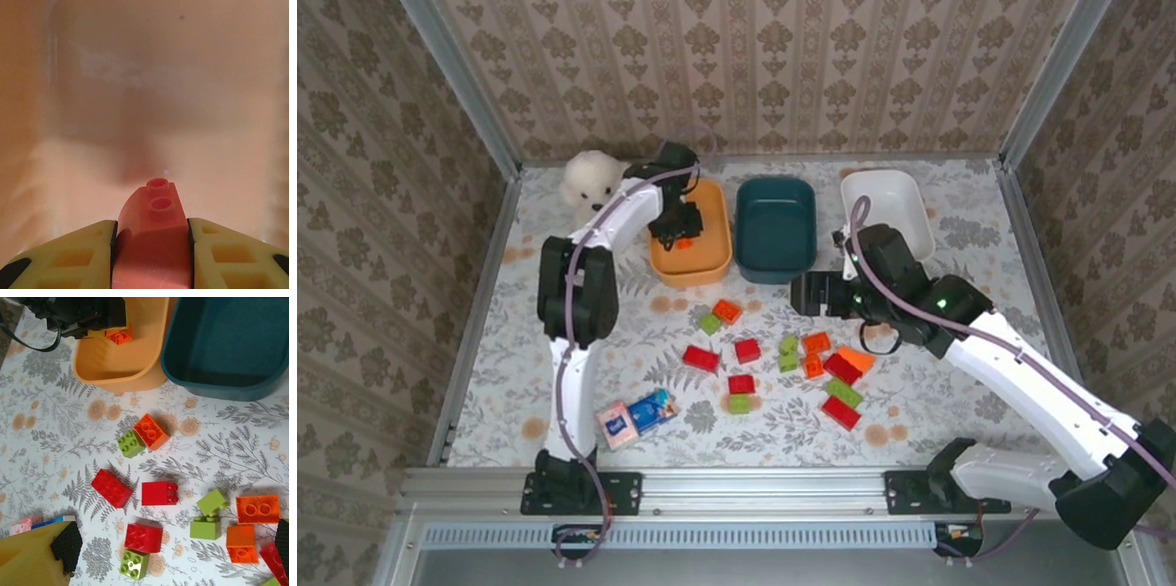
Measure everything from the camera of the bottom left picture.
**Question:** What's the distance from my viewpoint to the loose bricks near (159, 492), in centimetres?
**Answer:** Roughly 31.0 centimetres from the viewpoint.

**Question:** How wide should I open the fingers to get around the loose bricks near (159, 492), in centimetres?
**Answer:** Roughly 3.1 centimetres.

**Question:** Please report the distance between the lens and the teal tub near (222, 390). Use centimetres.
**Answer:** 27.4 centimetres, roughly.

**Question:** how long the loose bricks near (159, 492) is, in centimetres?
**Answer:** About 4.9 centimetres, I think.

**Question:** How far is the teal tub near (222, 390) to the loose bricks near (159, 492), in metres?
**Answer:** The distance is about 0.152 metres.

